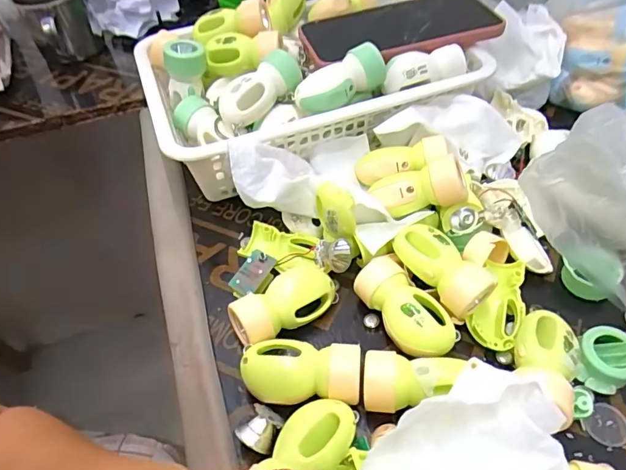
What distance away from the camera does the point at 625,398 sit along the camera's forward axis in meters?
0.273

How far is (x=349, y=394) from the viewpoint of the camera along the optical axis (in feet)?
0.856

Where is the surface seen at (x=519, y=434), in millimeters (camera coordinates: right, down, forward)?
(91, 88, 211)

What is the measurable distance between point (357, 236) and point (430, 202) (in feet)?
0.177

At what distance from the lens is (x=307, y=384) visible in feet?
0.871

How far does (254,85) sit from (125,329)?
1028 mm

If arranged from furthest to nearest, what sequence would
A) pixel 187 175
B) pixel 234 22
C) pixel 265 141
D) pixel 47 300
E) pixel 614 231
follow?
pixel 47 300 > pixel 234 22 > pixel 187 175 > pixel 265 141 > pixel 614 231

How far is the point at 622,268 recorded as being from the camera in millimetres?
306

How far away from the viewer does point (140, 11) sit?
0.575 metres

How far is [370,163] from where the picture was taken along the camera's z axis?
0.363 metres

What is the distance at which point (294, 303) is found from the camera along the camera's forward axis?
0.301m

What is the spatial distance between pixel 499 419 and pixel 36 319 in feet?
3.990

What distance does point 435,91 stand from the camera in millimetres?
377

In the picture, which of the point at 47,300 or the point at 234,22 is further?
the point at 47,300

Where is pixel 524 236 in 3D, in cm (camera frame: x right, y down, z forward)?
(15.3, 0.1, 34.8)

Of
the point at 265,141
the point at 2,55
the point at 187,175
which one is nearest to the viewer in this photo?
the point at 265,141

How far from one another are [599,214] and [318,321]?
0.180 meters

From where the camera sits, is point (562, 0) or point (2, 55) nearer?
point (562, 0)

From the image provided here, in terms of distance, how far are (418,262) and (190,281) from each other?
160 millimetres

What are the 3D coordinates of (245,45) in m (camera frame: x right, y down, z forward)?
(-0.056, -0.157, 0.397)

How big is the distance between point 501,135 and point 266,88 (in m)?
0.193

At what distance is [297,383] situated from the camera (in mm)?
266

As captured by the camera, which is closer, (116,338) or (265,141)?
(265,141)
